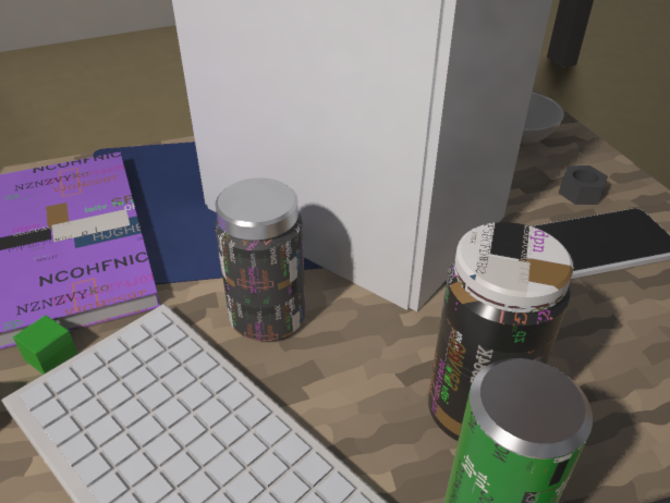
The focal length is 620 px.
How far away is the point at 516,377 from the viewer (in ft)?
0.929

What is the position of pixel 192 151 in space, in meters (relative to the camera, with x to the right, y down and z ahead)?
(-0.157, -0.110, 0.684)

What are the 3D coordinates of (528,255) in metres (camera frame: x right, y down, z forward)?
(0.105, 0.002, 0.337)

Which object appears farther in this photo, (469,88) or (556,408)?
(469,88)

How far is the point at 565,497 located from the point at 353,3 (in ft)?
1.076

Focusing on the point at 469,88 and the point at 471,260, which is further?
the point at 469,88

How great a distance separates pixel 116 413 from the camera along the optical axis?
40.6 cm

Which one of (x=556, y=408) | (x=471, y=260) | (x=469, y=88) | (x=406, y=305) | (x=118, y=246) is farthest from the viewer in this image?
(x=118, y=246)

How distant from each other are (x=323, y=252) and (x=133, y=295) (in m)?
0.157

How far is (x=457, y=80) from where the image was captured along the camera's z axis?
1.259ft

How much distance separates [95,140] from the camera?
216.0cm

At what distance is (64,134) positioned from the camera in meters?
2.194

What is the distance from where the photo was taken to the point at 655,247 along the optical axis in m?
0.550

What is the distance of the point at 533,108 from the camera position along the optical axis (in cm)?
72.7

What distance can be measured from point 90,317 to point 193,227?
13.6 centimetres

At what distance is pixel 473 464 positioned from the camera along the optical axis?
285mm

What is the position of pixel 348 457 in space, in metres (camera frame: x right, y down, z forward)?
(0.008, 0.133, 0.401)

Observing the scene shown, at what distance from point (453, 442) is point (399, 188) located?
0.175m

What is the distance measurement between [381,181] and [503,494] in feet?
0.760

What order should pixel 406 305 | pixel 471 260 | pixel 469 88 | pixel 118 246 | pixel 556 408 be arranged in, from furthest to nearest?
1. pixel 118 246
2. pixel 406 305
3. pixel 469 88
4. pixel 471 260
5. pixel 556 408

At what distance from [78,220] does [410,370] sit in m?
0.327

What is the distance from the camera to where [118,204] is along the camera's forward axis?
581mm

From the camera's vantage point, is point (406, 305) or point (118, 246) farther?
point (118, 246)
